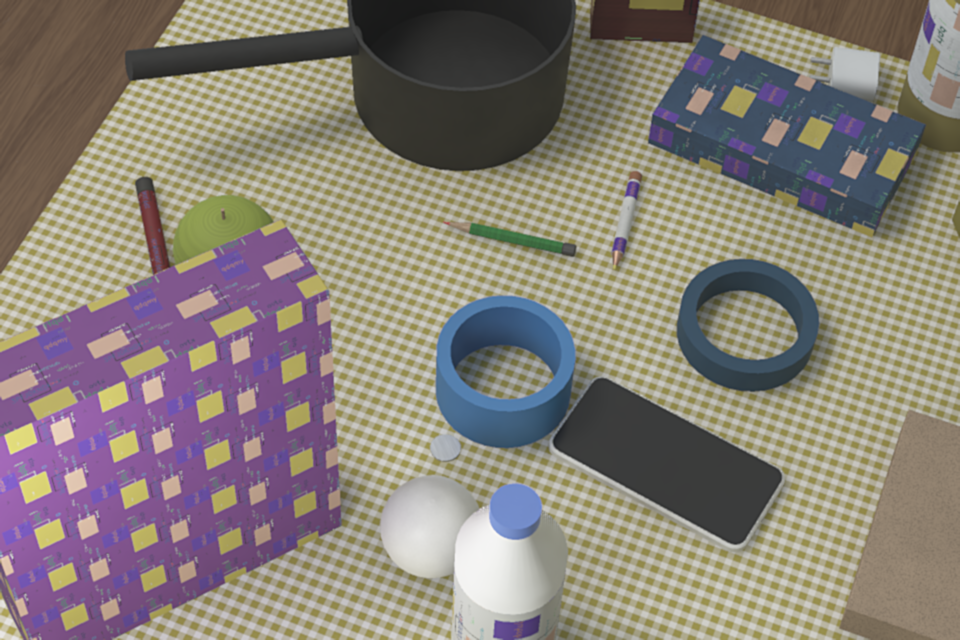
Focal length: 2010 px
Prompt: depth check: the point at (147, 45) vs the coin located at (445, 448), which is farther
Response: The point at (147, 45).

Prompt: depth check: the pot located at (426, 55) vs the point at (861, 545), which is farther
Response: The pot located at (426, 55).

Prompt: depth check: the point at (860, 611) vs the plug located at (852, 72), which is farther
Response: The plug located at (852, 72).

